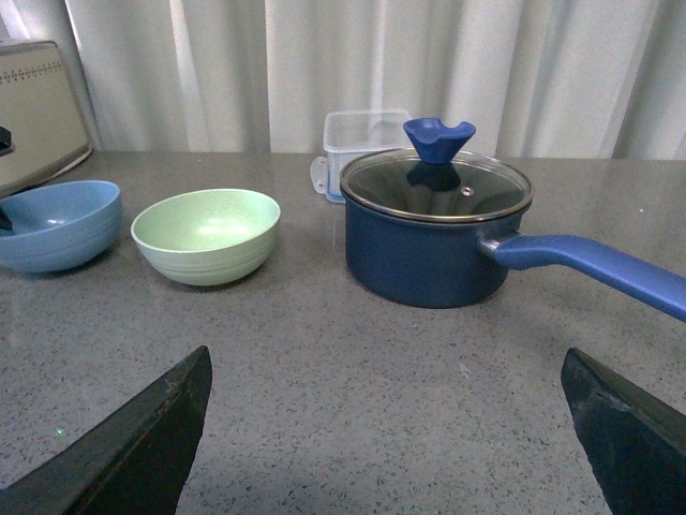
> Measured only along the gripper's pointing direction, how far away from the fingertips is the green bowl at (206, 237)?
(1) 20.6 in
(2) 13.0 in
2
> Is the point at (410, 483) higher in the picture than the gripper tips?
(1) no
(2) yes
1
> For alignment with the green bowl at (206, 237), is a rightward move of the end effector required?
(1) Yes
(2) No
2
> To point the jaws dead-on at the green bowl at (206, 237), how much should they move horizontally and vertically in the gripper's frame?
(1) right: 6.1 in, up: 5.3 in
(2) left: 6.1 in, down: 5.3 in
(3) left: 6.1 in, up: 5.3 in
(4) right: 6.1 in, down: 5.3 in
2
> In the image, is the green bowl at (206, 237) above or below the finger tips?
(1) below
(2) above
2
